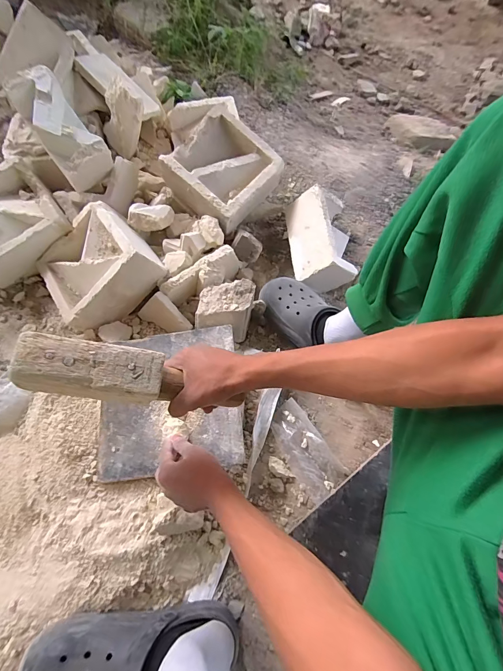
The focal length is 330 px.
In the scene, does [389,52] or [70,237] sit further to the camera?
[389,52]

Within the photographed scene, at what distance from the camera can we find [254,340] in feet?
2.298

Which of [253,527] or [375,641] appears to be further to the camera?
[253,527]

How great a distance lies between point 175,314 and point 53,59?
66.6 centimetres

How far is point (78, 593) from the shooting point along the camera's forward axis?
466mm

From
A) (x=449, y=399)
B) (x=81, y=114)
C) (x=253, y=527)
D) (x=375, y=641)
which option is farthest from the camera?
(x=81, y=114)

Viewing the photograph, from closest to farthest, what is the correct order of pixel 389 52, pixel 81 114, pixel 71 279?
pixel 71 279
pixel 81 114
pixel 389 52

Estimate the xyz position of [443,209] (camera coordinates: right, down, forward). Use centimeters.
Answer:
(18.8, -12.3, 31.9)

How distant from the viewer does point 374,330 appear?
0.502 meters

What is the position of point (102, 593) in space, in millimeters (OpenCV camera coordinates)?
(-216, 373, 472)

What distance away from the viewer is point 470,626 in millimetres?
242

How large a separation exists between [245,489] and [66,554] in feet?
0.928

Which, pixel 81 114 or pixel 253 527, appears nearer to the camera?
pixel 253 527

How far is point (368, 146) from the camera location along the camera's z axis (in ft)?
3.357

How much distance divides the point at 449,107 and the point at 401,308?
147.9 cm

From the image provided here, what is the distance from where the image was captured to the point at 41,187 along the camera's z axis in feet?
2.295

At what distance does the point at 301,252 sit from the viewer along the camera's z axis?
2.328 ft

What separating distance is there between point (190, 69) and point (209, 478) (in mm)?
1153

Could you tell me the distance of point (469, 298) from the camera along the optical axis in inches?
12.17

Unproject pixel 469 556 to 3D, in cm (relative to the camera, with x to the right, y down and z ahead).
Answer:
(18.1, 18.3, 27.0)

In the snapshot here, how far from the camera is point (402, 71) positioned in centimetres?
147.7

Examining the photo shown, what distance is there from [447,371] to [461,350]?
0.021 metres

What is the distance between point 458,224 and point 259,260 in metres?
0.516
